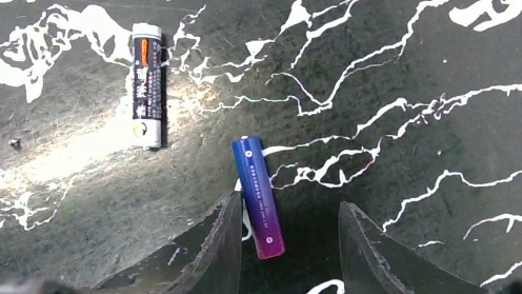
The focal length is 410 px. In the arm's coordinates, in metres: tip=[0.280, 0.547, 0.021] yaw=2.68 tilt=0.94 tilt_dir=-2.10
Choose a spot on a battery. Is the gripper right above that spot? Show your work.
Battery: pixel (145, 69)
Going straight down, the gripper lands at: (294, 213)
Offset right in the picture ≈ -0.052 m
Offset up in the picture ≈ 0.051 m
Picture right, in the arm's axes = (cos(yaw), sin(yaw)) = (cos(2.68), sin(2.68)) = (-0.895, 0.445)
Picture up, in the arm's axes = (-sin(yaw), cos(yaw)) = (-0.445, -0.895)
Move = offset right × picture right + offset up × picture up = -0.052 × (-0.895, 0.445) + 0.051 × (-0.445, -0.895) = (0.024, -0.069) m
Goal = tip + move = (0.280, 0.547) + (0.024, -0.069) = (0.304, 0.478) m
Distance to move = √(0.024² + (-0.069)²) = 0.073 m
Lined up (within 0.02 m)? 0.073 ≥ 0.02, so no
